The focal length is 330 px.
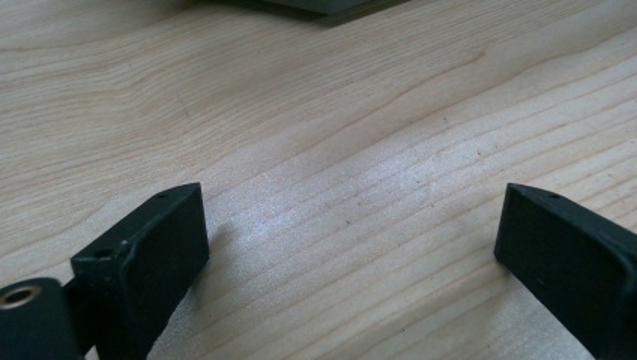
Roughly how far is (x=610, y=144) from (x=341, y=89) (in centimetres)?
10.0

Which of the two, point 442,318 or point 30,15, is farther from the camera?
point 30,15

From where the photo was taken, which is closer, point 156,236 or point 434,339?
point 156,236

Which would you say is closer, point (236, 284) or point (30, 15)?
point (236, 284)

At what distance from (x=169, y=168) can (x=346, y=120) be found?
0.065 m

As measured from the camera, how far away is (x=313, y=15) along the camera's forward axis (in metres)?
0.148

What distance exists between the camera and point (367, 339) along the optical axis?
0.088m

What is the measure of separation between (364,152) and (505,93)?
6.3cm

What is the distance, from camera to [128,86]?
12.9cm

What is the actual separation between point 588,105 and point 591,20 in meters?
0.053

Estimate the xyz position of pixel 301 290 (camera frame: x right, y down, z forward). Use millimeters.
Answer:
(-5, 32, 94)

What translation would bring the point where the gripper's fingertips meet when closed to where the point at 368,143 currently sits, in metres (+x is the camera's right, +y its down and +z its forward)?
(0.008, -0.021, 0.004)

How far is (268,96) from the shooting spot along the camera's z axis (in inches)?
4.99

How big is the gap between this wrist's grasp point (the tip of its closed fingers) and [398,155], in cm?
2.5

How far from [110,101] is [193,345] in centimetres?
9.7

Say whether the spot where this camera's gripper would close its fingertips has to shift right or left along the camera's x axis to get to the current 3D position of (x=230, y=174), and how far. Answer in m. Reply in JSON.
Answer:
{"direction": "left", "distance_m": 0.040}

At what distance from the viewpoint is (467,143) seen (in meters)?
0.117

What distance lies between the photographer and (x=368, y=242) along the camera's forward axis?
10.1 centimetres

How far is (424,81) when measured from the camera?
13.0cm

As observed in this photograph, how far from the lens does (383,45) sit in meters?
0.139

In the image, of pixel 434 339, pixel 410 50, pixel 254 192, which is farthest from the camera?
pixel 410 50

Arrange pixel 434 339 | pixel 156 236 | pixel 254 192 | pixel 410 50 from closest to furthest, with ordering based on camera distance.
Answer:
pixel 156 236 < pixel 434 339 < pixel 254 192 < pixel 410 50

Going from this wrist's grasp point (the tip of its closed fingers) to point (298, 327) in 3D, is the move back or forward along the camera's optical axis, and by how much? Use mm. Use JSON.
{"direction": "back", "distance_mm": 24}

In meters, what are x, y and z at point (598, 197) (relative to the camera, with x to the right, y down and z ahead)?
(0.093, 0.006, 0.107)

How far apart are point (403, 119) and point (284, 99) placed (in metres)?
0.046

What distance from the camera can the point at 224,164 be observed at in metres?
0.113

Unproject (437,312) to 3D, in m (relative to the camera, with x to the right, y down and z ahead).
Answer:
(0.034, 0.037, 0.091)
